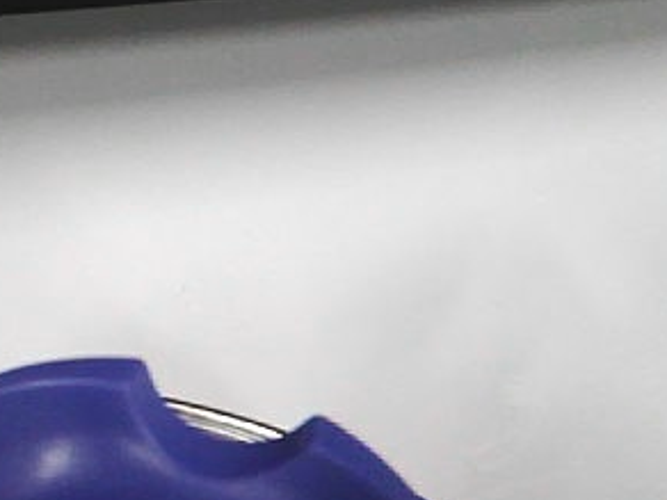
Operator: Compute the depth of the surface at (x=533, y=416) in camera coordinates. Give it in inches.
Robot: It's 20.3 inches away.
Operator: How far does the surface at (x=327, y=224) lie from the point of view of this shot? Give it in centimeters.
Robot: Roughly 41.0 centimeters from the viewpoint.
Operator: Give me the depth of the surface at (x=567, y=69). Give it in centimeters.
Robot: That's 44.7 centimeters.
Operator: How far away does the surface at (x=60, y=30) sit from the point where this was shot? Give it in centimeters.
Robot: It's 32.5 centimeters away.
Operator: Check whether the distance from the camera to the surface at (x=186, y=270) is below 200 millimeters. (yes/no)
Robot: No.
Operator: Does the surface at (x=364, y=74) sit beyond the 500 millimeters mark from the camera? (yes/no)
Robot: No.
